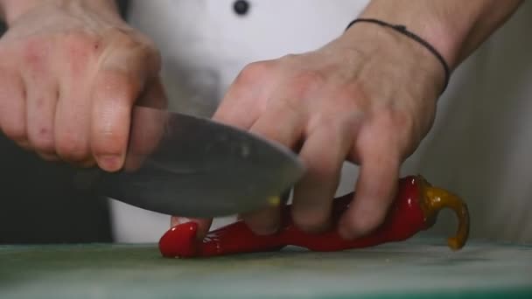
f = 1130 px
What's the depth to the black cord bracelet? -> 70.8 cm
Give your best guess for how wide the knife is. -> 5.2 cm
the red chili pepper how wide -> 2.8 cm
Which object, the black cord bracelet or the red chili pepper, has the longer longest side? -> the red chili pepper
